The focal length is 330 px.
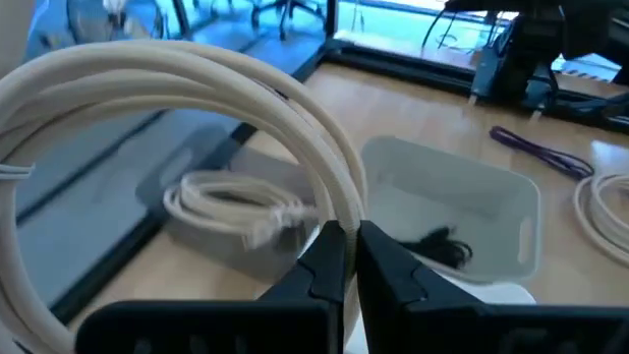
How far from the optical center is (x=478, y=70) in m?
0.633

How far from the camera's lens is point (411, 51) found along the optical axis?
2.327ft

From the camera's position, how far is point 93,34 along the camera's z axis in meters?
2.164

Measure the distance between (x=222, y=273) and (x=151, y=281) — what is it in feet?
0.254

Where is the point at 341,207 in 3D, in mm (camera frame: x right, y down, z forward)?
(8, 9, 98)

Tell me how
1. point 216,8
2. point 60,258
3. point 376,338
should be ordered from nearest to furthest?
point 376,338 → point 60,258 → point 216,8

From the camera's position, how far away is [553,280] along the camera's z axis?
36.2cm

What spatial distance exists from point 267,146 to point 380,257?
446 millimetres

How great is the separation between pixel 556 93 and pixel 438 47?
0.850 ft

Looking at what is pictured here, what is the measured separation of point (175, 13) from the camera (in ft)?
9.118

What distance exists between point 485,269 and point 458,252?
34 millimetres

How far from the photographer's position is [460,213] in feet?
1.396

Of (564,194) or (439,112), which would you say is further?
(439,112)

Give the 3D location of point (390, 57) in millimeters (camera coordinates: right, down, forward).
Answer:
(160, -251, 690)

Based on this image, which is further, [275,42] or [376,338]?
[275,42]

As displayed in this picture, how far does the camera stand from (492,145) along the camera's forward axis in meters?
0.522

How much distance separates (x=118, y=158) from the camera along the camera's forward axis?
49.8 cm

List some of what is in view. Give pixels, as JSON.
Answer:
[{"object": "black cable", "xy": [441, 244]}]
